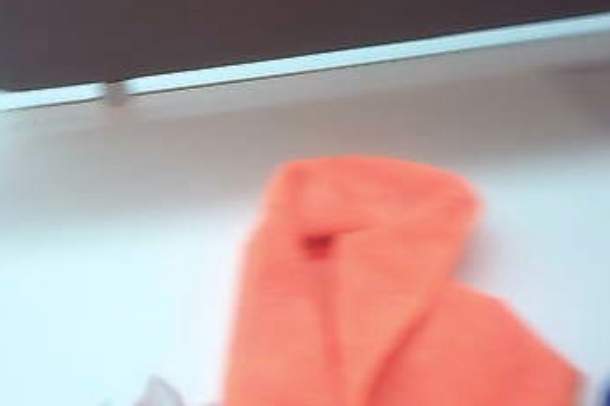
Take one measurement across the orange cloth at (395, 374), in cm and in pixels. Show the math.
Physical size ≈ 15.7 cm
Edge pixels: (225, 360), (579, 390)
Apparent size = √((579 - 225)² + (390 - 360)²) = 355 px
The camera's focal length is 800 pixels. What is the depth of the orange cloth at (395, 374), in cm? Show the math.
Depth = focal length × physical size / apparent size = 800 × 15.7 / 355 = 35.4 cm
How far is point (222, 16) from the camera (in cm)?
53.5
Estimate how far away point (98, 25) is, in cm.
52.2
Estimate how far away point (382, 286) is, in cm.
40.4
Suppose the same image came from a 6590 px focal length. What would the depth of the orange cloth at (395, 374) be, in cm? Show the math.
Depth = focal length × physical size / apparent size = 6590 × 15.7 / 355 = 291.4 cm
